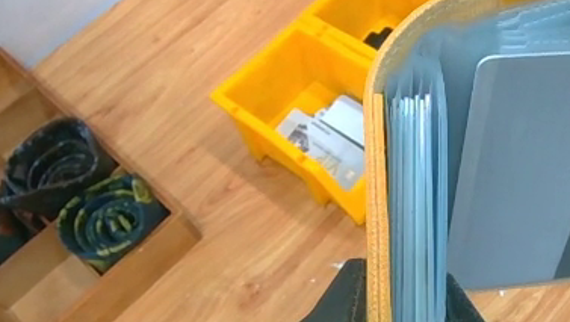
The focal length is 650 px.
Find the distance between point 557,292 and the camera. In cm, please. Roughly 50.7 cm.
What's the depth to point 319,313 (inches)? It's about 4.5 in away.
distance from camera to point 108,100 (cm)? Approximately 77.6 cm.
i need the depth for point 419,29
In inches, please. About 4.9 in.
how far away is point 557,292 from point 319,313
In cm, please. Best guess: 45.6 cm.
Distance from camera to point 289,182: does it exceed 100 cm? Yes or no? no
